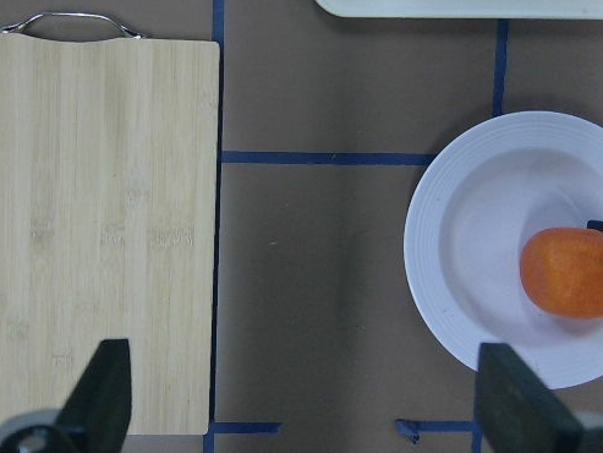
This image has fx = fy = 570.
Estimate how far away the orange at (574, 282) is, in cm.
45.3
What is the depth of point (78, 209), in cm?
46.8
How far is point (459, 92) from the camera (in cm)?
48.6
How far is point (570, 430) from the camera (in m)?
0.111
